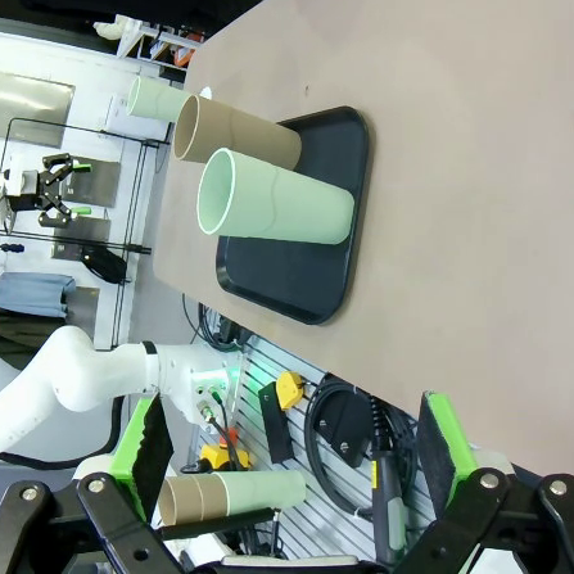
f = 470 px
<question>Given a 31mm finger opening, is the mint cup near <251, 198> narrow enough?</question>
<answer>no</answer>
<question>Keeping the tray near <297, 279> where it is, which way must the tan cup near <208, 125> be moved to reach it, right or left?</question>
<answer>right</answer>
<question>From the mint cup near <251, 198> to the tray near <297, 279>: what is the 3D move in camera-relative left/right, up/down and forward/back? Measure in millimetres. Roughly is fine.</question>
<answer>46mm to the right, 76mm down, 171mm forward</answer>
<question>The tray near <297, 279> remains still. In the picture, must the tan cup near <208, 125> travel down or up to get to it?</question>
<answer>down</answer>
